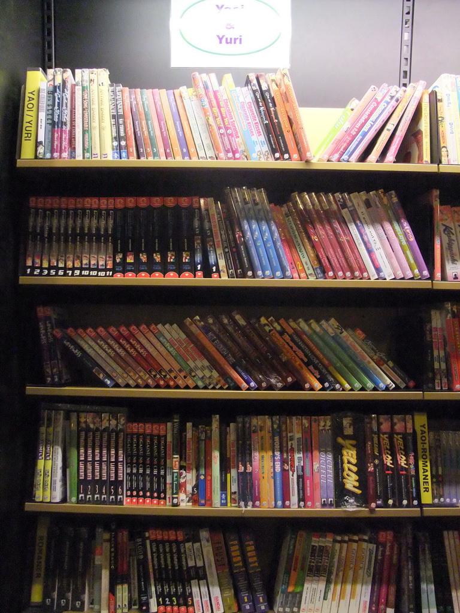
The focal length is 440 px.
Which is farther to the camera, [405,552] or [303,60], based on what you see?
[303,60]

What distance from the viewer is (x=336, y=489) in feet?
4.10

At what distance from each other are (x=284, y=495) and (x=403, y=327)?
25.8 inches

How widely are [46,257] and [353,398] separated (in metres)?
0.97

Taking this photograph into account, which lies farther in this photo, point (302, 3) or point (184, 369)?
point (302, 3)

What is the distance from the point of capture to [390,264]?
127 centimetres

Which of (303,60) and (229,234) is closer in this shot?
(229,234)

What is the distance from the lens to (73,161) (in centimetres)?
121

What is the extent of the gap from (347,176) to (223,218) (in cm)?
40

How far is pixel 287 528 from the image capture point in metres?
1.33

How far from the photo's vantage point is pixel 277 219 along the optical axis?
129 cm

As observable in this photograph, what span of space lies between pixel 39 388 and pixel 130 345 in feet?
0.91

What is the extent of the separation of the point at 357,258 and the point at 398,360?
0.42m

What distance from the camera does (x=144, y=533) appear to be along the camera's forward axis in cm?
129

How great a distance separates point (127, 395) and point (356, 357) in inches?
26.5

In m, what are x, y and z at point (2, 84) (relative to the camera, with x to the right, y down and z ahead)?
(-0.62, -0.61, 1.20)

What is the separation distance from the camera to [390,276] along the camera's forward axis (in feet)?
4.13

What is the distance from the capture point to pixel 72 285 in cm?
124

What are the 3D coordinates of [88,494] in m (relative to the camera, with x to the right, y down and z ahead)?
(-0.40, 0.54, 1.24)

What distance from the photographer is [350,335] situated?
1306mm

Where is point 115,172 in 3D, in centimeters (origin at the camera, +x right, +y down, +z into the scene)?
(-34, -40, 129)
